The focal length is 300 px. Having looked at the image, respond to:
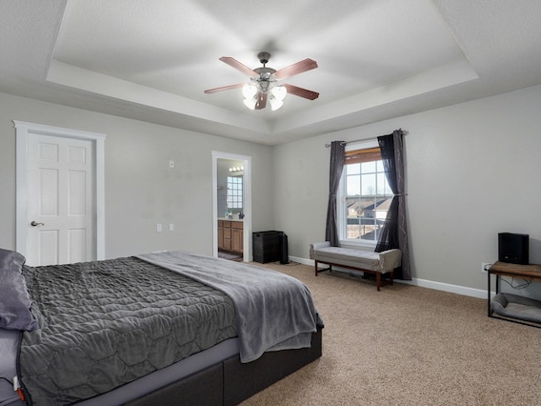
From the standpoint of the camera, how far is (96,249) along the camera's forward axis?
4.00 m

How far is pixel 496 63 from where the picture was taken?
2792 millimetres

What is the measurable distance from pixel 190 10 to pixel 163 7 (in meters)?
0.21

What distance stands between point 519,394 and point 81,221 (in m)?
4.73

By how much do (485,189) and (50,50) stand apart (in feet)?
15.7

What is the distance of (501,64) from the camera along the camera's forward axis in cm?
281

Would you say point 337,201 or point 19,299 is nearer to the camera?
point 19,299

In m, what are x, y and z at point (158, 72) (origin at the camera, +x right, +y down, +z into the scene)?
(-1.29, -1.50, 3.37)

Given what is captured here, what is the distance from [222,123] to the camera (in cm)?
460

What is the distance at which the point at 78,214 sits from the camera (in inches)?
156

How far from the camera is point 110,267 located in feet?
8.43

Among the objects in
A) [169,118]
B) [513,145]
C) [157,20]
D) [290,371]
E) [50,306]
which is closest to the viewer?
[50,306]

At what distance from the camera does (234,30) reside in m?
2.59

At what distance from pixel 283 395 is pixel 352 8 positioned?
283 cm

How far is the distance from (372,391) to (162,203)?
3821 millimetres

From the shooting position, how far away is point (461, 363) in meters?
2.22

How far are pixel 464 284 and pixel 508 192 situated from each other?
1.25 m

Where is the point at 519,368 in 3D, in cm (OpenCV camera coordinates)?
(178, 118, 216)

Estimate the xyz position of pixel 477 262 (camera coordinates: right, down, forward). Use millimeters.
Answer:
(2592, 746, 3765)

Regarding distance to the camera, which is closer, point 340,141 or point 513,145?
point 513,145

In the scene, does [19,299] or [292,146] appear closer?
[19,299]

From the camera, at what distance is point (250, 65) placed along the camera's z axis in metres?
3.25

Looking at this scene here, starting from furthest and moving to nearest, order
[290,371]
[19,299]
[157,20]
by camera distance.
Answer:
[157,20], [290,371], [19,299]
